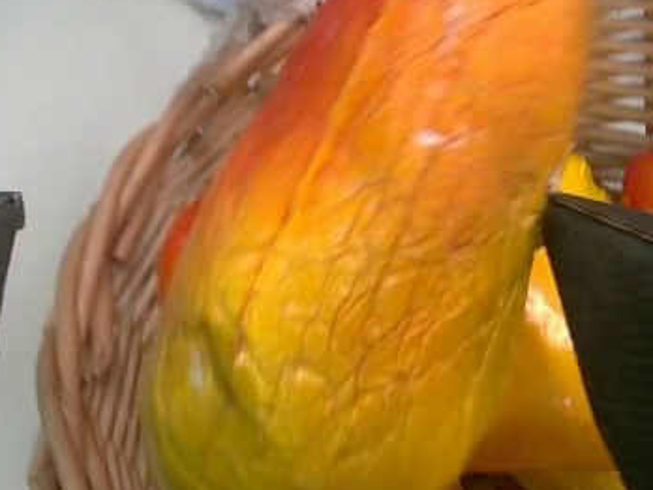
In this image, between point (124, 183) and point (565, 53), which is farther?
point (124, 183)

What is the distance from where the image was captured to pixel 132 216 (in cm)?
16.8

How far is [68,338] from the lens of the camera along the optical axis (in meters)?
0.141

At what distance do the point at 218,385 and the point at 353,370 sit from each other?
0.015m

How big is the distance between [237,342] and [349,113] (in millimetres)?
30

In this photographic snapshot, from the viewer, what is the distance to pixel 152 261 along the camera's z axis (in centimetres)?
17.1

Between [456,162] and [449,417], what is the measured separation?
3.0 cm

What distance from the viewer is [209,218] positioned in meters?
0.090

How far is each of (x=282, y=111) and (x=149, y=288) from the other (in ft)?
0.288

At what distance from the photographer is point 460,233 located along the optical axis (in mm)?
90

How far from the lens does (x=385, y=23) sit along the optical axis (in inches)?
3.59

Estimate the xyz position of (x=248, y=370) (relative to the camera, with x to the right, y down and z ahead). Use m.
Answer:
(-0.008, 0.013, 0.078)

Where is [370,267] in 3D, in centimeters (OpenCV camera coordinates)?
(0.5, 0.2, 8.3)

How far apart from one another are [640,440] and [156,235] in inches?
4.65

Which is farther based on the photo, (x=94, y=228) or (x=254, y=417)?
(x=94, y=228)

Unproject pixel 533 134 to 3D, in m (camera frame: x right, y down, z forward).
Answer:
(0.026, -0.014, 0.097)

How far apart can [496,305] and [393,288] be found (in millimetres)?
17

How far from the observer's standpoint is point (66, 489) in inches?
4.72

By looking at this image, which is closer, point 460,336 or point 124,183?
point 460,336

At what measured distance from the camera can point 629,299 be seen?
8.4 cm

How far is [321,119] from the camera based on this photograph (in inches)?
3.45
